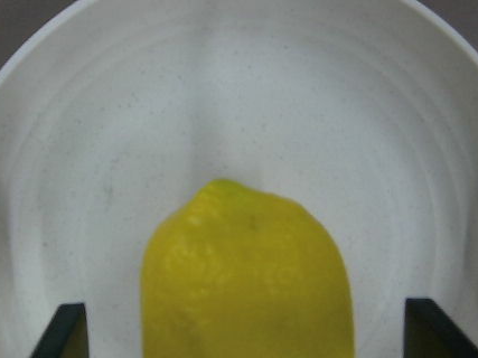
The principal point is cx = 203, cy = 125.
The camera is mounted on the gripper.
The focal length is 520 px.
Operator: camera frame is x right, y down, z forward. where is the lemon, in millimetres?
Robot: [11, 46, 127]
